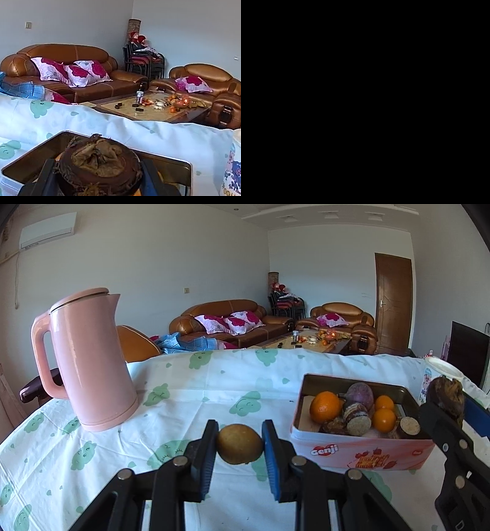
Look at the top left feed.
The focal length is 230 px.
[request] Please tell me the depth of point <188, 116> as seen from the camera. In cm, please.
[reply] The depth of point <188, 116> is 190.4 centimetres.
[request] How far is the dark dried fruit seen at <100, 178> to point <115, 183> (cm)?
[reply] The real-world distance between the dark dried fruit seen at <100, 178> and point <115, 183> is approximately 0.7 centimetres.
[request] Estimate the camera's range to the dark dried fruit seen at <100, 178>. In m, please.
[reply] The distance from the camera to the dark dried fruit seen at <100, 178> is 0.097 metres.
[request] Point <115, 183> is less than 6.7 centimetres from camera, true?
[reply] No
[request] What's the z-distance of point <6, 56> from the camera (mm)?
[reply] The distance between the lens and point <6, 56> is 2564 millimetres.
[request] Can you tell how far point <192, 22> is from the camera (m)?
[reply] From where the picture was taken, point <192, 22> is about 4.086 metres away.
